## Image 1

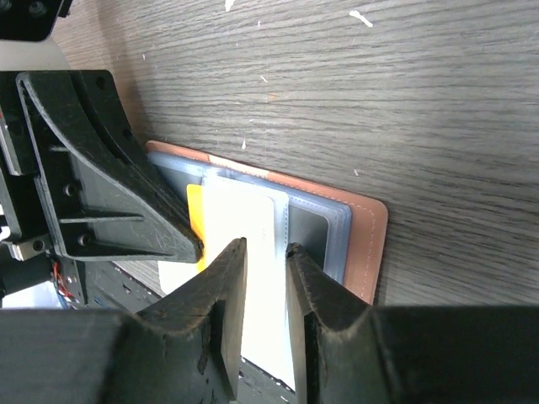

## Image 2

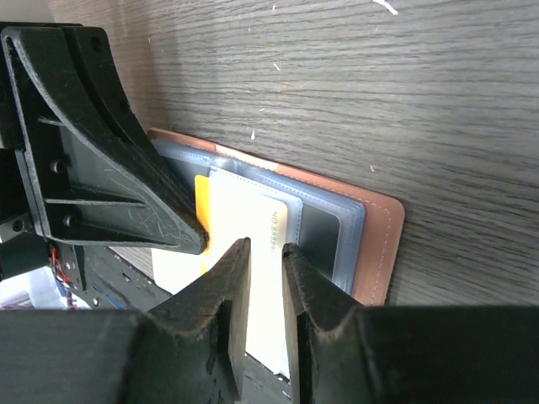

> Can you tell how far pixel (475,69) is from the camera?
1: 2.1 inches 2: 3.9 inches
2
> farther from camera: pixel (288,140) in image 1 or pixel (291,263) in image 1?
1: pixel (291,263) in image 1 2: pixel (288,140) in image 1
2
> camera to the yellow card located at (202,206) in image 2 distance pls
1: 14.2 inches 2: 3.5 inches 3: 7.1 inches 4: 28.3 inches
3
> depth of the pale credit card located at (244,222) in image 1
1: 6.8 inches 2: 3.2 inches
1
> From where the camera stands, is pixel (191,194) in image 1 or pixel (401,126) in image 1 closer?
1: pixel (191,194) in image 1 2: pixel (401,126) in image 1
2
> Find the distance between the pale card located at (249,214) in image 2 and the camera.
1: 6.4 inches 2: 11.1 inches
1
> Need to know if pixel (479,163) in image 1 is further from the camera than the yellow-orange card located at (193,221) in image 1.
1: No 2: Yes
1
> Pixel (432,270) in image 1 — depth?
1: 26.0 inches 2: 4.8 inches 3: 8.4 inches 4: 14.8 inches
2
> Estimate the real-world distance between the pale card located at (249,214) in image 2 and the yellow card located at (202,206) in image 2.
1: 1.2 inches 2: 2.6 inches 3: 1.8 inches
1
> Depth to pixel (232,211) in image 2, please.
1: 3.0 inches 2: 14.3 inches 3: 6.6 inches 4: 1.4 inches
3
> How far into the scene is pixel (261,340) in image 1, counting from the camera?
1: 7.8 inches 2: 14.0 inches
1
